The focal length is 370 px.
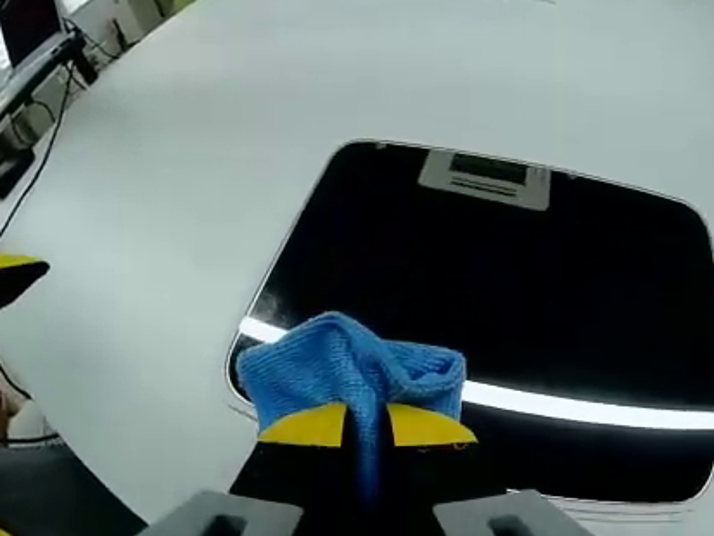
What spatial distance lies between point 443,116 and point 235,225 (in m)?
0.155

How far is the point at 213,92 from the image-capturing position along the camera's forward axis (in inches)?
12.42

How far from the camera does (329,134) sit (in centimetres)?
24.0

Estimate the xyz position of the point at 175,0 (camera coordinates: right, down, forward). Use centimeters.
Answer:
(-186.9, -272.2, 263.9)

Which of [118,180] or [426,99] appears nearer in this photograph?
[426,99]

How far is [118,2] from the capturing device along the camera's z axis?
2699 millimetres

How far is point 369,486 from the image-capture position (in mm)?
93

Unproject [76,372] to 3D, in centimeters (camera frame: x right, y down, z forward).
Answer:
(-17.7, 7.1, 17.5)

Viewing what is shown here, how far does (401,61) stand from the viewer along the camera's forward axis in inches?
11.00

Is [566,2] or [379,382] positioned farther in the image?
[566,2]

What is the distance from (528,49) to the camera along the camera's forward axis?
0.872ft

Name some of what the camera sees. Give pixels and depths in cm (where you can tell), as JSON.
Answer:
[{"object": "cloth", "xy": [350, 365], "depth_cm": 11.5}, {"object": "mirror", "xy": [517, 308]}]

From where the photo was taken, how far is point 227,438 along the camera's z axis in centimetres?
14.5

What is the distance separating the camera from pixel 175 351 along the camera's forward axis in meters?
0.173

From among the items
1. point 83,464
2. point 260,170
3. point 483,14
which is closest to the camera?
point 83,464

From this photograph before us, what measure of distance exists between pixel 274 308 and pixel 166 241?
0.103m

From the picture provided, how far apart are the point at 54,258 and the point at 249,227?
0.675ft
